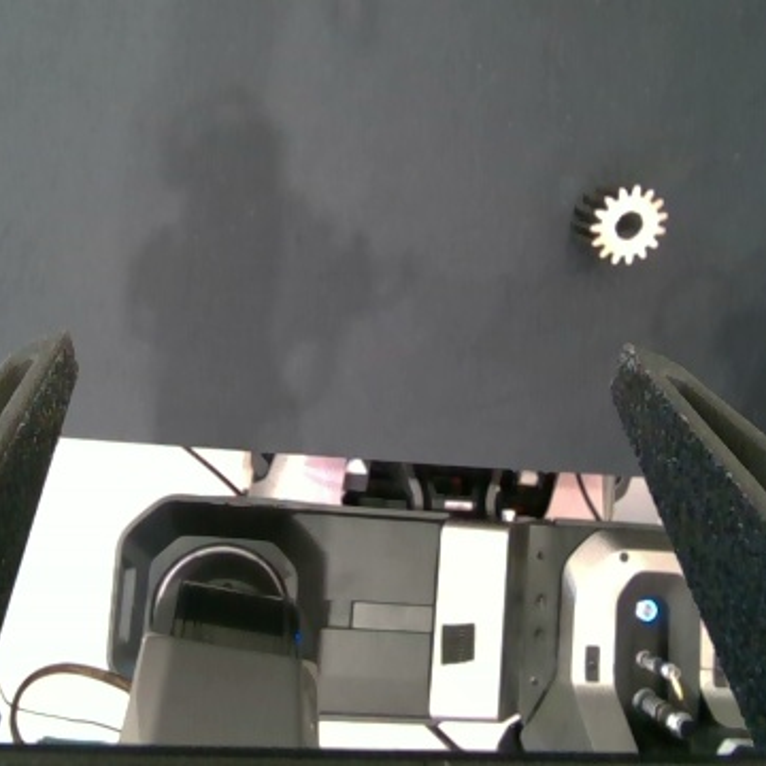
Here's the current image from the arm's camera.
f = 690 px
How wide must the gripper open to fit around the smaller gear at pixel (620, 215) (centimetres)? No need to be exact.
4 cm
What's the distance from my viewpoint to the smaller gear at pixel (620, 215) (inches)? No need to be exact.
14 in
